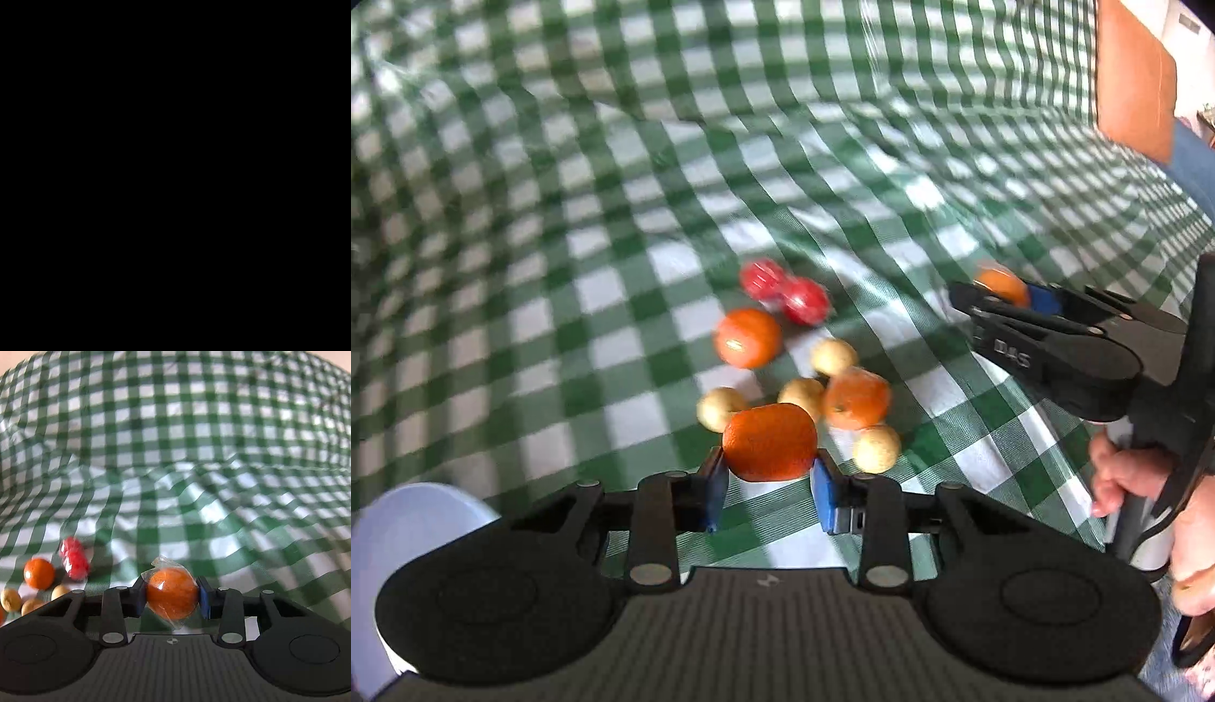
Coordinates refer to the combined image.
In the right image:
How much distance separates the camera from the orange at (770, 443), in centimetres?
~13.1 centimetres
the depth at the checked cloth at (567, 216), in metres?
~0.317 metres
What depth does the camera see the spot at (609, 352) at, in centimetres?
~24.8 centimetres
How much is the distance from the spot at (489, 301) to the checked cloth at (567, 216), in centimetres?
~10.7 centimetres
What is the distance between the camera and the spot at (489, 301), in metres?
~0.268 metres
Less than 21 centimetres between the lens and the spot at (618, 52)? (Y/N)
N
